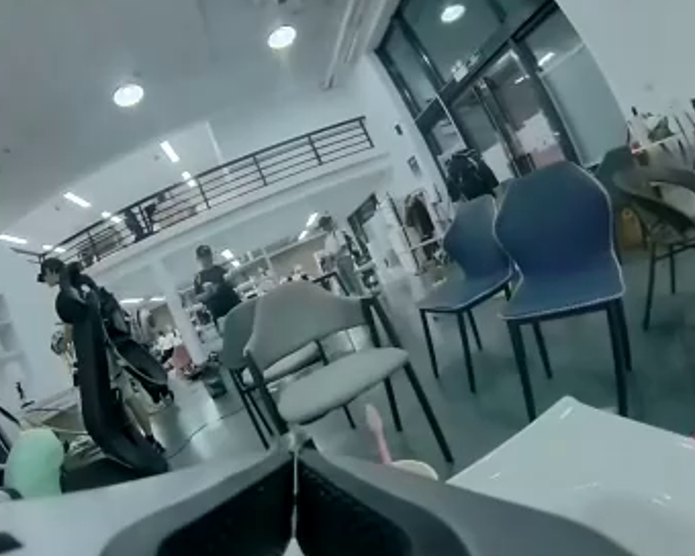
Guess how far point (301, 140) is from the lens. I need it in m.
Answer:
5.99 meters
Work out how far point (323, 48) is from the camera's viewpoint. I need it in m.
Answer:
5.44 meters
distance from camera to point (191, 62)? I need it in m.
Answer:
4.41 meters
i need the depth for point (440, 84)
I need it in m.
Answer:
4.59 meters
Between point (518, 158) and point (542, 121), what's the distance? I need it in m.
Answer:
0.65 meters
